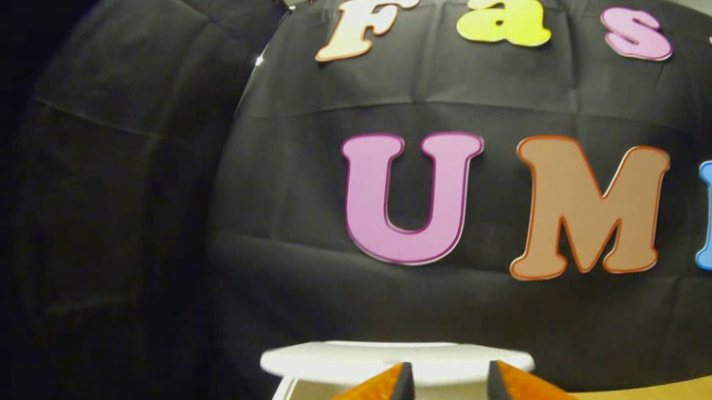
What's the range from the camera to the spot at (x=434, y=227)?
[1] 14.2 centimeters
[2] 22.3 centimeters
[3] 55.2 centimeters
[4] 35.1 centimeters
3
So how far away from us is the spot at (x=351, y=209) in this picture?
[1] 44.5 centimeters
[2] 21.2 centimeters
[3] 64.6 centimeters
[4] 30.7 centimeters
3
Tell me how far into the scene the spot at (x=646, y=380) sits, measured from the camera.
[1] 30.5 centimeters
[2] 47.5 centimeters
1
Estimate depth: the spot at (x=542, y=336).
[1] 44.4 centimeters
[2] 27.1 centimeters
1
